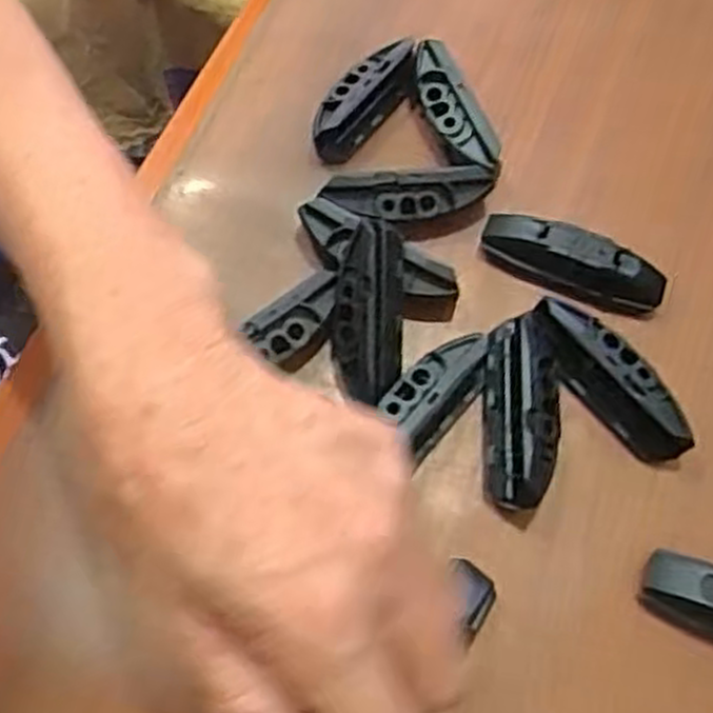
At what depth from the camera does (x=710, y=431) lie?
33.8 cm

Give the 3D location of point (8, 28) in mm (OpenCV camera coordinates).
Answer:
(-118, -111, 264)

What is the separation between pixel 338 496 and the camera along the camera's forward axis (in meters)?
0.22

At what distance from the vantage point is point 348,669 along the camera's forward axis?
0.667 feet

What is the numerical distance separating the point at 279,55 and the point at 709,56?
0.667ft

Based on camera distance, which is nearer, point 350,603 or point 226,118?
point 350,603

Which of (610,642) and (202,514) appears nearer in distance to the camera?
(202,514)

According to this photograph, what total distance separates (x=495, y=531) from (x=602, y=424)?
0.06 meters

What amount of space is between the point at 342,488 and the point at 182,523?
42 mm

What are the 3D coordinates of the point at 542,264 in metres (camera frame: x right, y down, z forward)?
(0.074, -0.038, 0.346)

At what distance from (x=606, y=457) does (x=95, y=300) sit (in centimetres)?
20.2

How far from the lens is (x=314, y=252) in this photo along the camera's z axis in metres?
0.35

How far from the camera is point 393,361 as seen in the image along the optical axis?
0.33m

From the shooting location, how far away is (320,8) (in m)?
0.40

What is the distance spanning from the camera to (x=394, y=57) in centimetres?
37.0

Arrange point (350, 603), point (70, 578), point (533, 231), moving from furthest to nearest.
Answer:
point (533, 231) → point (70, 578) → point (350, 603)

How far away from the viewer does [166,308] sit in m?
0.23

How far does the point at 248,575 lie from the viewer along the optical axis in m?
0.20

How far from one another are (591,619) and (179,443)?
6.83 inches

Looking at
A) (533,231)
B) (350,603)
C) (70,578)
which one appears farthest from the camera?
(533,231)

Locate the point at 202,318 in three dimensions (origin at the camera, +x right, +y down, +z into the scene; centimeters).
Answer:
(-4.4, -1.1, 23.4)

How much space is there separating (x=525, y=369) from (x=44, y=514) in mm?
183

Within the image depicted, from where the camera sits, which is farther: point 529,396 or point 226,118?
point 226,118
